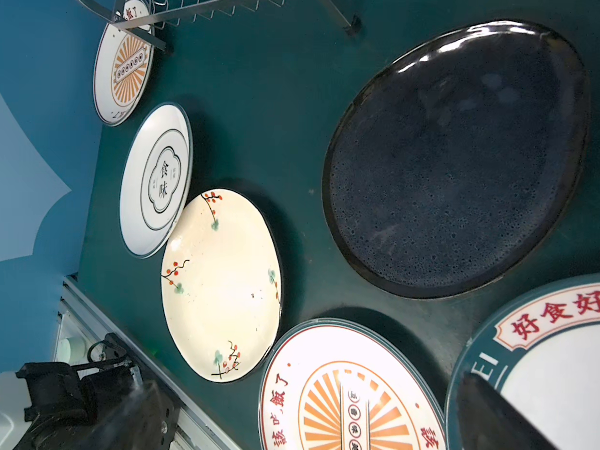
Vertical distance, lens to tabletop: 264 millimeters
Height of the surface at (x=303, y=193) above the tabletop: 0 millimeters
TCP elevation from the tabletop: 184 millimeters
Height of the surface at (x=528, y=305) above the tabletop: 23 millimeters
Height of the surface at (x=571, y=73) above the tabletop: 18 millimeters
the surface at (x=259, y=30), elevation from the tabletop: 0 millimeters
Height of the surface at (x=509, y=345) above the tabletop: 16 millimeters
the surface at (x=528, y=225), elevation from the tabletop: 16 millimeters
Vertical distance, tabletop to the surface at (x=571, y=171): 17 millimeters
